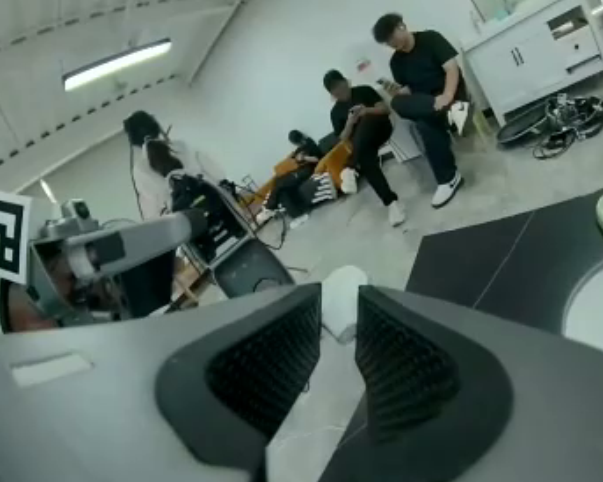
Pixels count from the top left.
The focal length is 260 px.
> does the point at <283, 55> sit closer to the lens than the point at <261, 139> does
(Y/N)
Y.
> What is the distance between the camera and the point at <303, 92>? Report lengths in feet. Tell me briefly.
Roughly 9.3 feet from the viewpoint.
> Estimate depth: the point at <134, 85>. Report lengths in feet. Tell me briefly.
Close to 10.1 feet.
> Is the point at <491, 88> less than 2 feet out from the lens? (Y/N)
N.
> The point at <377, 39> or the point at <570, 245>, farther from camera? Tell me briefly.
The point at <377, 39> is more distant.
